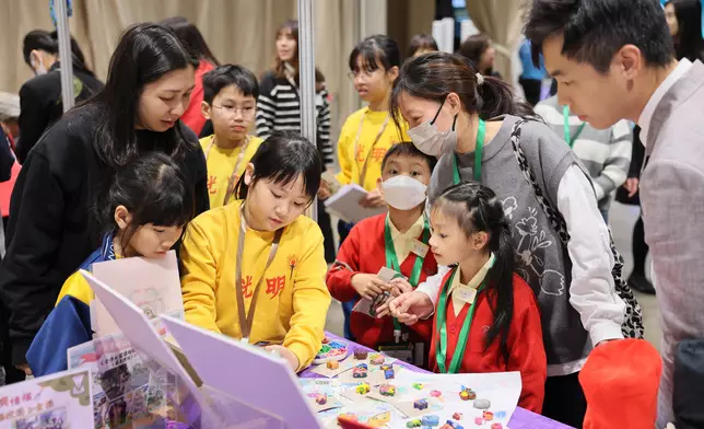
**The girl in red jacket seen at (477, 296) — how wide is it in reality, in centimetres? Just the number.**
31.5

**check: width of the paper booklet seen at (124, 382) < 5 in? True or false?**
False.

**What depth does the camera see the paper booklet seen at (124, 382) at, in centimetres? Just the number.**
219.8

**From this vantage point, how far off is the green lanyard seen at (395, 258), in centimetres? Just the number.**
291.9

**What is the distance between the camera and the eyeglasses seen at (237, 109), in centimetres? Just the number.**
351.3

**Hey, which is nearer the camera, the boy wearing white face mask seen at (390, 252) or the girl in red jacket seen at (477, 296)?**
girl in red jacket

